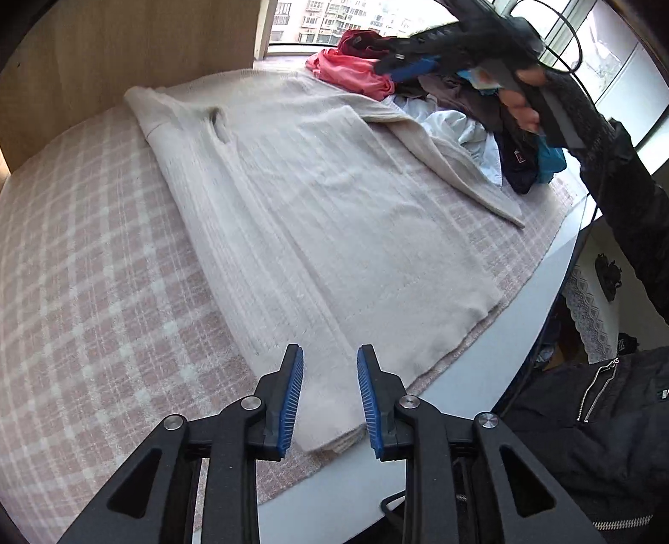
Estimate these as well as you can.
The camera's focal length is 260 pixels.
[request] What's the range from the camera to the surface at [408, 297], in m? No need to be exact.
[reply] around 0.24 m
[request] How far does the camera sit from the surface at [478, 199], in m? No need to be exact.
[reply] around 0.36 m
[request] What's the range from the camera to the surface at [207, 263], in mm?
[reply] around 203 mm
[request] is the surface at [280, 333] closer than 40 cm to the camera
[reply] yes
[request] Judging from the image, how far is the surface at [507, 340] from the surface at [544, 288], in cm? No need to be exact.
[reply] around 17 cm
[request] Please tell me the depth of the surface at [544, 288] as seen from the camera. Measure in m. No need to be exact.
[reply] around 0.34 m
